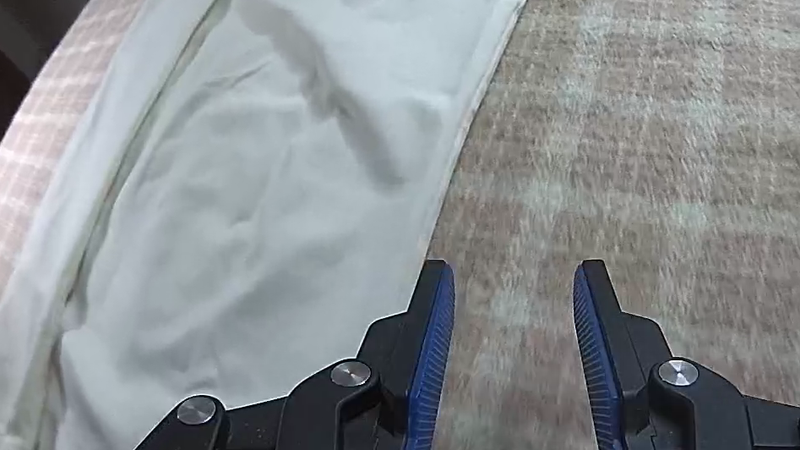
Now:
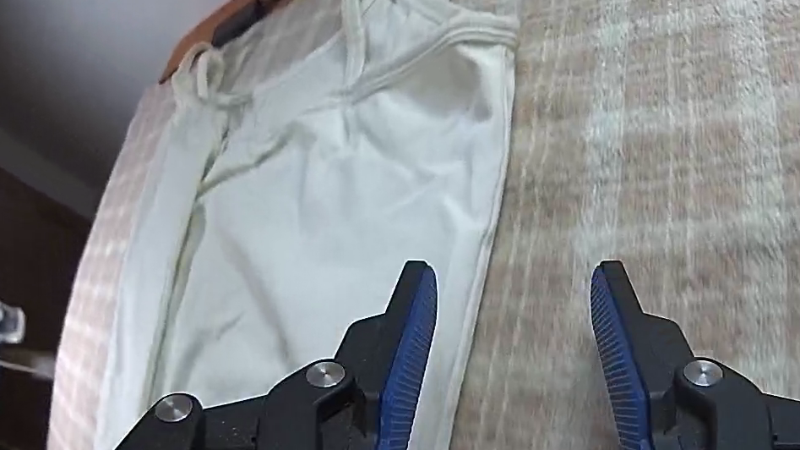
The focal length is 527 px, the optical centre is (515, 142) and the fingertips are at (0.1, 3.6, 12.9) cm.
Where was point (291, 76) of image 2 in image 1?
out of view
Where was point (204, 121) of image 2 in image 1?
out of view
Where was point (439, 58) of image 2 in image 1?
out of view
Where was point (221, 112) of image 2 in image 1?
out of view
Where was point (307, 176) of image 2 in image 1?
out of view
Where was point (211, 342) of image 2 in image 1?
[221, 91]
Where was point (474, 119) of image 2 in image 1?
out of view
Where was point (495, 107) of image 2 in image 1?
out of view
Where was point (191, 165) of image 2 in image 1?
out of view
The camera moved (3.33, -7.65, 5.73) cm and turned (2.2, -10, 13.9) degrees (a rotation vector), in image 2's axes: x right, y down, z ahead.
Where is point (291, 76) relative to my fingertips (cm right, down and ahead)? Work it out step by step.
Same point in image 1: out of view, so can't triangulate
Depth ~ 27.1 cm
Right of the camera ~ -12.4 cm
Down from the camera ~ -3.6 cm
From the fingertips = (right, down, depth) - fingertips = (-12.4, -3.6, 27.1) - (0.1, 3.6, 12.9) = (-12.5, -7.2, 14.2) cm
Would closing now pinch that exact spot? no
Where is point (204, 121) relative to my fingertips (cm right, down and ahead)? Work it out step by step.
Same point in image 1: out of view, so can't triangulate
Depth ~ 30.0 cm
Right of the camera ~ -20.2 cm
Down from the camera ~ -1.4 cm
From the fingertips = (right, down, depth) - fingertips = (-20.2, -1.4, 30.0) - (0.1, 3.6, 12.9) = (-20.3, -5.0, 17.1) cm
Would closing now pinch that exact spot? no
